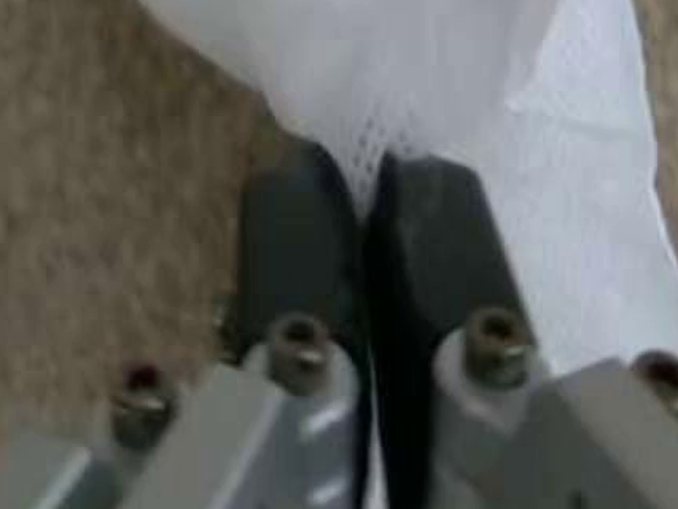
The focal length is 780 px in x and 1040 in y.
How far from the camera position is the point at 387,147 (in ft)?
0.38

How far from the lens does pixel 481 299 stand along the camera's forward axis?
0.10m

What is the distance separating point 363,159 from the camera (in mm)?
118

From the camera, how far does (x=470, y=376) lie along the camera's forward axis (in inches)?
3.56

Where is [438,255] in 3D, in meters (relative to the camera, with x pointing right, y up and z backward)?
(0.013, 0.000, -0.104)

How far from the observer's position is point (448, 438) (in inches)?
3.59

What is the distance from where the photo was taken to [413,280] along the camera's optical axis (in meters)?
0.10

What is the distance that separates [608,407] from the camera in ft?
0.26

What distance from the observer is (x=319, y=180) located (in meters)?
0.12

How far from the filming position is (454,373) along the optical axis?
0.298 ft
